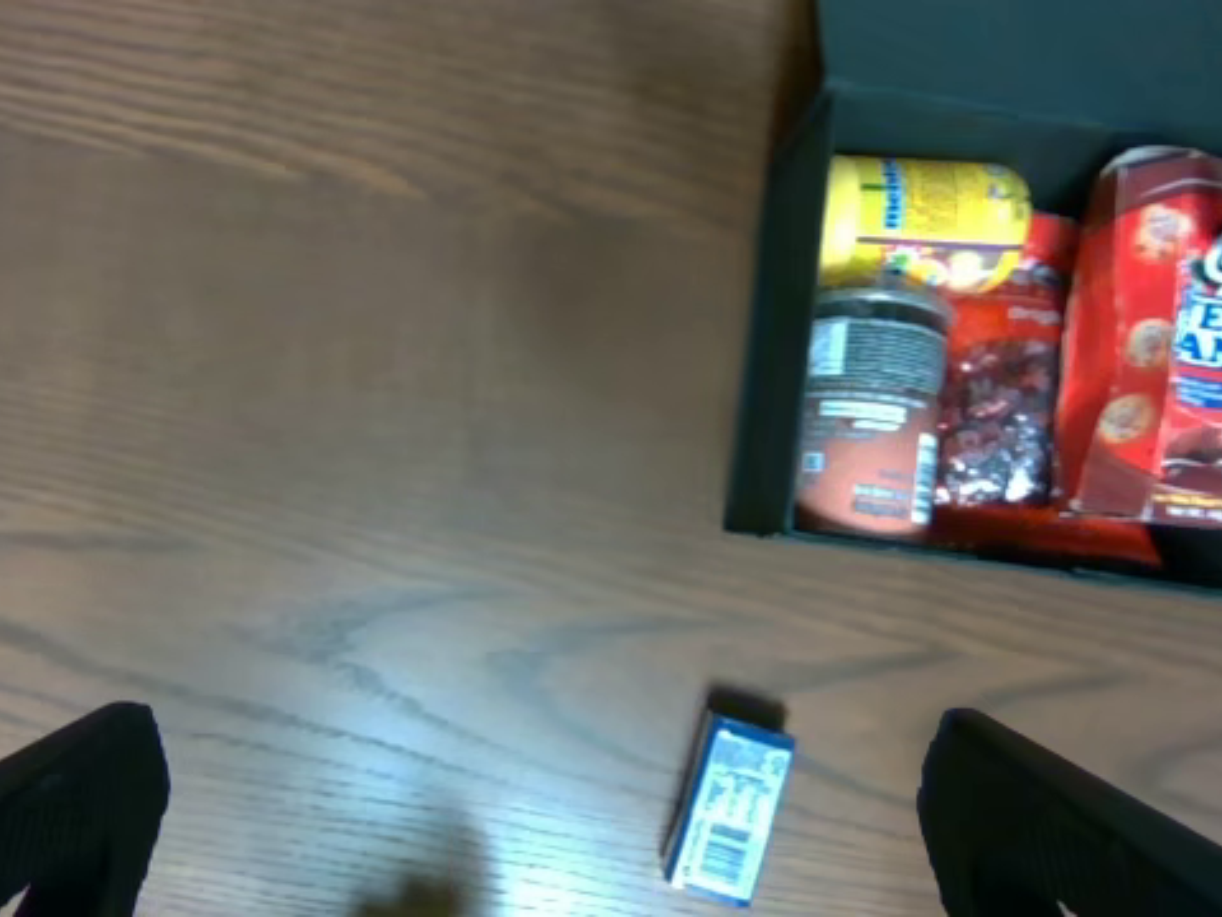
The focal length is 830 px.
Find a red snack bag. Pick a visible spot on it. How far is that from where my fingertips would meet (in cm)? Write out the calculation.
Where the fingertips would meet: at (526, 751), depth ~ 9.5 cm
Red snack bag: at (1177, 306), depth ~ 31.2 cm
Forward = object depth - fingertip depth = 31.2 - 9.5 = 21.7 cm
Right of the fingertips ~ 24.7 cm
Down from the fingertips ~ -9.2 cm
Distance = sqrt(forward**2 + right**2 + down**2) = sqrt(21.7**2 + 24.7**2 + (-9.2)**2) = 34.1 cm
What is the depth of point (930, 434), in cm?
33.3
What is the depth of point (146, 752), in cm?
9.5
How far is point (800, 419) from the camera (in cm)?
32.1
